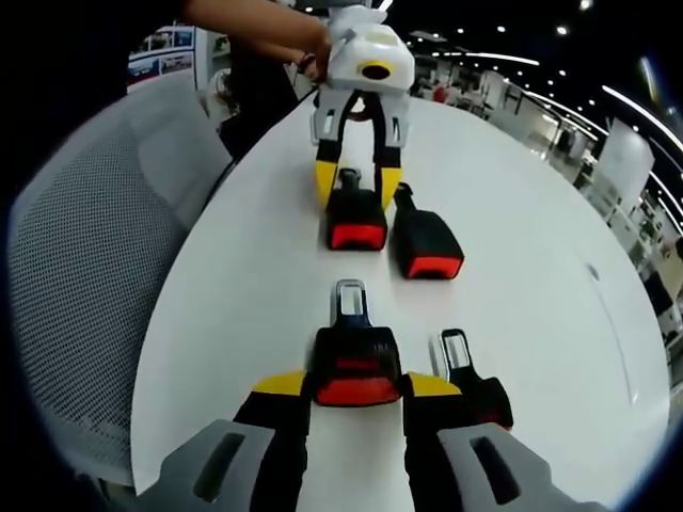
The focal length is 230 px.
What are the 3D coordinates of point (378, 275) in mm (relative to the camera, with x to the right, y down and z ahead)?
(24, 9, 188)

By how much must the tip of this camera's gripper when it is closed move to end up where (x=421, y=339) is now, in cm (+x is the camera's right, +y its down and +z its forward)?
(4.8, -0.7, 2.8)

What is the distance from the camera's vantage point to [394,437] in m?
0.107

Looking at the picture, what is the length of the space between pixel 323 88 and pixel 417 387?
0.839 ft

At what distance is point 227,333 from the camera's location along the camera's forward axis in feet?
0.467

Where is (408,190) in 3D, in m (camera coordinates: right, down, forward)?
(0.074, -0.094, 0.270)

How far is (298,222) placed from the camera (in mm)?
223

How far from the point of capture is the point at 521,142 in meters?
0.921

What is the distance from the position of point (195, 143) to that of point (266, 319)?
11.29 inches

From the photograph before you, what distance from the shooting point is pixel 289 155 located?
33.1 centimetres

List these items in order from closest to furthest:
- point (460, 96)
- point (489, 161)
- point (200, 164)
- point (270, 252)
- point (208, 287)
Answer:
point (208, 287)
point (270, 252)
point (200, 164)
point (489, 161)
point (460, 96)

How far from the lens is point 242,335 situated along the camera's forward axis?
143 mm

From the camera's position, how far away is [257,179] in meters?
0.276

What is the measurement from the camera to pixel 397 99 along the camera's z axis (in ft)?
0.614

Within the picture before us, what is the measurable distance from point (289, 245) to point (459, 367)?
171 mm

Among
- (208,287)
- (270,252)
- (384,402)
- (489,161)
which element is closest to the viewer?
(384,402)

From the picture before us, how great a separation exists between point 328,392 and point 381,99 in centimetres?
25.3

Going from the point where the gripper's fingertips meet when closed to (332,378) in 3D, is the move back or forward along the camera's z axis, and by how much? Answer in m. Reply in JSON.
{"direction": "back", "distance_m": 0.022}

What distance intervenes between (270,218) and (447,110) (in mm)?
1297

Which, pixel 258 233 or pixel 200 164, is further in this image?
pixel 200 164

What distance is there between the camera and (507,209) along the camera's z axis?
0.294 m

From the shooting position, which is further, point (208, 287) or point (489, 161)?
point (489, 161)

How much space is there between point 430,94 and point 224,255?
609.2 centimetres

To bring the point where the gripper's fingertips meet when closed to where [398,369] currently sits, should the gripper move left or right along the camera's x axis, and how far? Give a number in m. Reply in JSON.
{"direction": "right", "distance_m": 0.022}

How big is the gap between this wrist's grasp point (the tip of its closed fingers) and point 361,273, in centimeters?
8.3

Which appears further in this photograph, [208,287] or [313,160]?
[313,160]

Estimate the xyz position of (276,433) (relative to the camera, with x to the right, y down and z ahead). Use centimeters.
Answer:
(-2.3, 5.4, 5.4)
